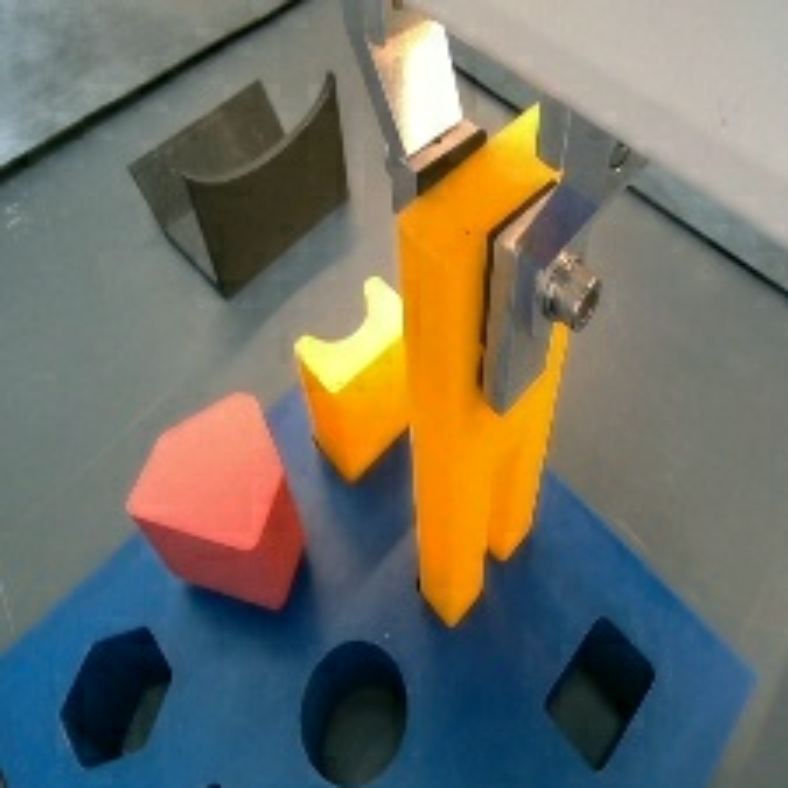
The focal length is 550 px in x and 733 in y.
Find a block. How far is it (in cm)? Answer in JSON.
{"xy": [211, 495], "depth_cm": 19.8}
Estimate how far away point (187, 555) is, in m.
0.207
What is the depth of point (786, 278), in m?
0.381
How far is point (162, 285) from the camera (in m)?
0.394
